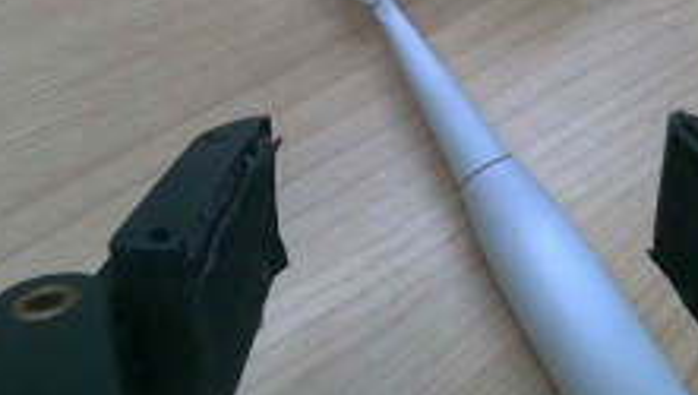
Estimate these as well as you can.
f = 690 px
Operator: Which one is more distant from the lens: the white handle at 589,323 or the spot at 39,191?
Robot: The farther one is the spot at 39,191.
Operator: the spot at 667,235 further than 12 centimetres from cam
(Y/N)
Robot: N
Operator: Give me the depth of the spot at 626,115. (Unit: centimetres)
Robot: The depth is 19.3 centimetres.
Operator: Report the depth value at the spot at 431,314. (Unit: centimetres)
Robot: 17.4 centimetres or so.
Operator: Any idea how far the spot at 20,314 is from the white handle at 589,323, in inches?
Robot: The distance is about 4.7 inches.
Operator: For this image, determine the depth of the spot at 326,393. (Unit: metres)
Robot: I'd say 0.167 metres.
